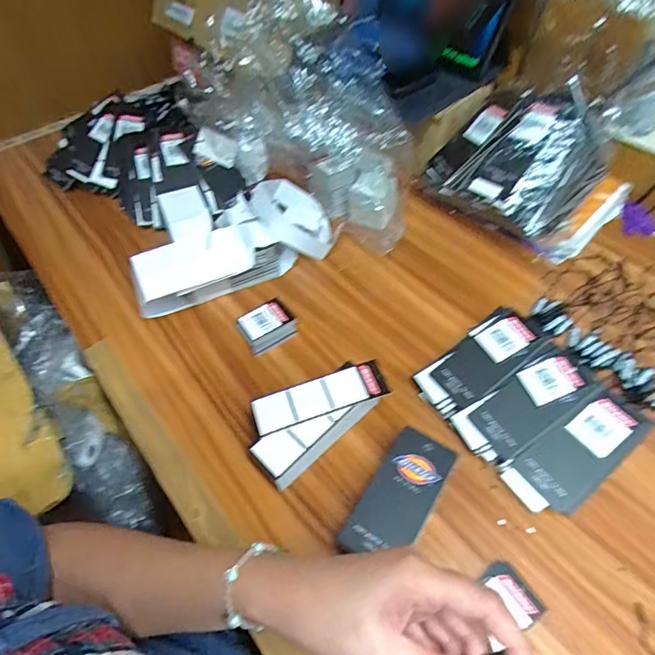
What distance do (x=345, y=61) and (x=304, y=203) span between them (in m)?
0.167

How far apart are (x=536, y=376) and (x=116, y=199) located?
0.578 m

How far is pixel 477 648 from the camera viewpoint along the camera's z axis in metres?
0.237

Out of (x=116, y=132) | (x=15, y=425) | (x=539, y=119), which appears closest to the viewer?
(x=15, y=425)

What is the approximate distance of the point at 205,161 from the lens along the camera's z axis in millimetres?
610

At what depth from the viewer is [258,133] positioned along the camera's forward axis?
21.24 inches

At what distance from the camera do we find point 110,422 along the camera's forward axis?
555 millimetres

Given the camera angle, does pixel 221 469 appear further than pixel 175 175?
No

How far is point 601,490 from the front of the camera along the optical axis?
1.209ft

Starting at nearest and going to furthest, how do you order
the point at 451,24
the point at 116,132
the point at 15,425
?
the point at 15,425
the point at 451,24
the point at 116,132

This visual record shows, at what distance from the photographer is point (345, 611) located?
0.235 m

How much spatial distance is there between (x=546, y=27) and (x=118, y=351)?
60.7 centimetres

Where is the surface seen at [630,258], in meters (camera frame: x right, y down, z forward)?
(0.349, -0.079, 0.528)

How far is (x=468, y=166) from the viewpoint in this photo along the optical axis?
53.7 centimetres

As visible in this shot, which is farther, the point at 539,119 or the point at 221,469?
the point at 539,119

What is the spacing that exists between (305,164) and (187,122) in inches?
7.45

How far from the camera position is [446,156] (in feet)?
1.856

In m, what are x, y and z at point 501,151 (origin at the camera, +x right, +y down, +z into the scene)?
(0.197, -0.198, 0.517)

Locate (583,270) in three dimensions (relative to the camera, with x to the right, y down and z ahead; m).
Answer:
(0.292, -0.065, 0.522)

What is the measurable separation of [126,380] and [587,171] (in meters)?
0.550

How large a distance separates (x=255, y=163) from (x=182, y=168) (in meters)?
0.108

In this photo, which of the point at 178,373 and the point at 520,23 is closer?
the point at 178,373

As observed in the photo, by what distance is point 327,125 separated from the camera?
51.5cm
